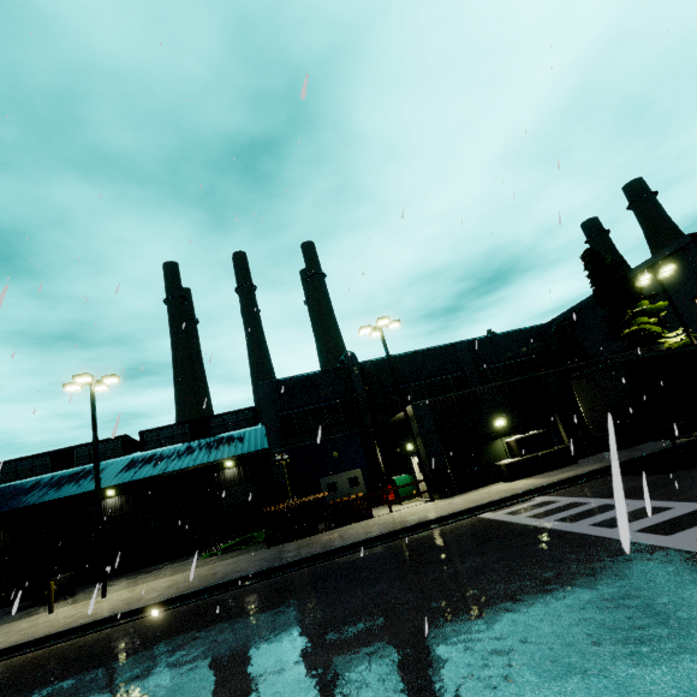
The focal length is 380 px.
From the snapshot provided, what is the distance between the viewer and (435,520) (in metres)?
14.9

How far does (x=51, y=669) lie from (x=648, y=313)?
36581mm

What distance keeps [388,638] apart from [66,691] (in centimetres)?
696

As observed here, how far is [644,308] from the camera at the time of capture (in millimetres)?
28319

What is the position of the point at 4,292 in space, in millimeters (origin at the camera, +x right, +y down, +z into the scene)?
(-2246, -356, 2421)

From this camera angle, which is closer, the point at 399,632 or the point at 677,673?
the point at 677,673

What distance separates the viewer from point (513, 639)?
5583mm

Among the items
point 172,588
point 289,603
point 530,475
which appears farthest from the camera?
point 530,475

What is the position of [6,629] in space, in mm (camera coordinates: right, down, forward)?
(-13638, 11209, 14761)

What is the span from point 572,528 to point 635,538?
6.56 ft

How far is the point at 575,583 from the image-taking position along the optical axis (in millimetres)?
6926

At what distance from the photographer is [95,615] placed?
12993mm

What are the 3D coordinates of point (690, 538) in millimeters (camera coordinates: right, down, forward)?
(6536, 3680, 7622)

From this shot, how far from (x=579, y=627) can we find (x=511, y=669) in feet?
4.33

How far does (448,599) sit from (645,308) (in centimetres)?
2926

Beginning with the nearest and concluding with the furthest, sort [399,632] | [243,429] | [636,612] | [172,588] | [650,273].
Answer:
[636,612] < [399,632] < [172,588] < [650,273] < [243,429]

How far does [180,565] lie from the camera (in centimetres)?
2134

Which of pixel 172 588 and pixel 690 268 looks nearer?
pixel 172 588

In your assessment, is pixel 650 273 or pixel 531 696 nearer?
pixel 531 696

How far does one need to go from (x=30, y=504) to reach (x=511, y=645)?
1216 inches

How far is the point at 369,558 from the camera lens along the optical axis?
41.0 ft

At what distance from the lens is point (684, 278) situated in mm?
41130

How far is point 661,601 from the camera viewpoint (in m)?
5.65
